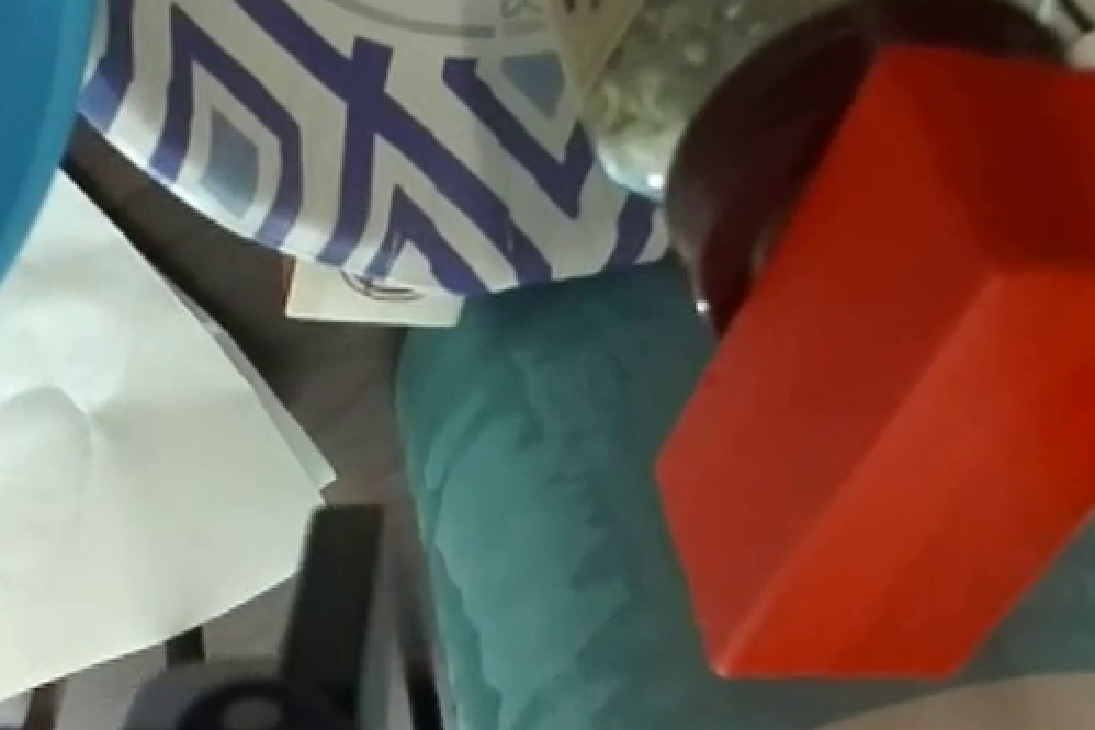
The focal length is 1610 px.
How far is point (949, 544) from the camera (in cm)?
15.3
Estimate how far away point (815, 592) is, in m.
0.156
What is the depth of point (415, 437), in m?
0.316
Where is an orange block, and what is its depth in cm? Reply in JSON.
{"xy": [1014, 286], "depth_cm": 12.6}
